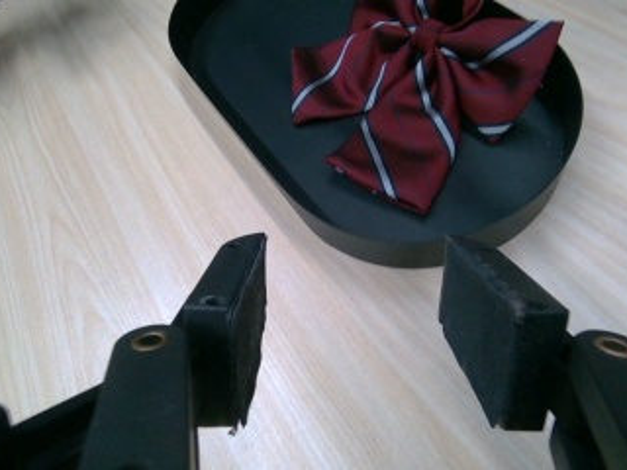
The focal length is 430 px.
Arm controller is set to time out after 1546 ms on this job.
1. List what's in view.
Bow, tray, gripper jaws, wood-grain surface
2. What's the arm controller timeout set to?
1546 ms
3. Find out if the spot at pixel column 212, row 314 is farther than 13 centimeters from the camera
No.
4. Quick one: depth of the black oval tray near column 222, row 59 (cm)?
31.2 centimeters.
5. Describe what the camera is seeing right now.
An open black gripper is over a light wood-grain surface, facing a dark tray with a striped red bow in it.
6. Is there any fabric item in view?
Yes, there is one in view.
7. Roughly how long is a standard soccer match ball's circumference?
About 68 to 70 cm
